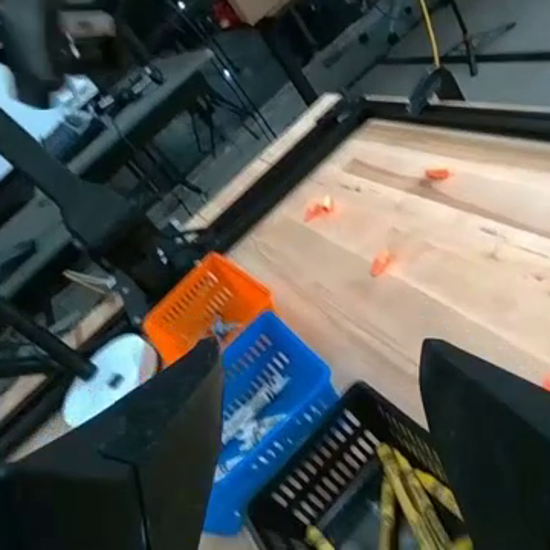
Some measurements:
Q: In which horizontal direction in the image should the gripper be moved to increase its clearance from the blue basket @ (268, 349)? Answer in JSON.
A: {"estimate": "right"}
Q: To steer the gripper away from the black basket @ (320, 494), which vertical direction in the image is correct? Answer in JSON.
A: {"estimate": "up"}
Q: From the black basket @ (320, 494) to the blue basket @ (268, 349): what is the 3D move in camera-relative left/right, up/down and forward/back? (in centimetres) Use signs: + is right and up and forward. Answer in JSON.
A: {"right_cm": -3.7, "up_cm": 7.9, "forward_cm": 11.0}
